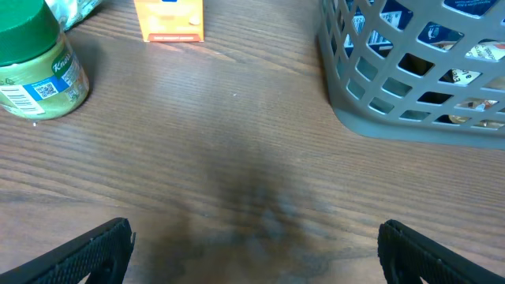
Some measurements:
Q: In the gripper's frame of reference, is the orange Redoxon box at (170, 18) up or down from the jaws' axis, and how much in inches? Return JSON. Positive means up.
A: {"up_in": 3}
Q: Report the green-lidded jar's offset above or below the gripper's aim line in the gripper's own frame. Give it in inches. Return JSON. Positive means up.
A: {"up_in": 1}
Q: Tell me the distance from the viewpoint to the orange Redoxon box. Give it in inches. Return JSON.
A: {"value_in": 11}
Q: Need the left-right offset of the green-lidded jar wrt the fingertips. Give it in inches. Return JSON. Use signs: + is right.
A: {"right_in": -6}
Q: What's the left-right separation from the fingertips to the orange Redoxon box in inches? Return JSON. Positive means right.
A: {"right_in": -3}
